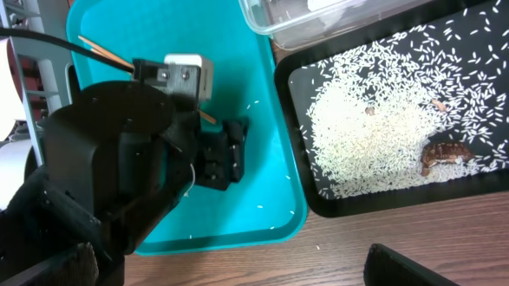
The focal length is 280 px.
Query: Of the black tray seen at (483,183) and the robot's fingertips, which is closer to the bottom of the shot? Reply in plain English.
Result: The robot's fingertips are nearer the bottom of the shot than the black tray seen at (483,183).
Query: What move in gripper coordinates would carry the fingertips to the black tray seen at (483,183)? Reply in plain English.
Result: The fingertips will meet the black tray seen at (483,183) after a gripper-frame move of 25.3 cm right, 7.0 cm down and 17.2 cm forward.
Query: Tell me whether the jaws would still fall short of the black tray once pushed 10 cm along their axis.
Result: Yes.
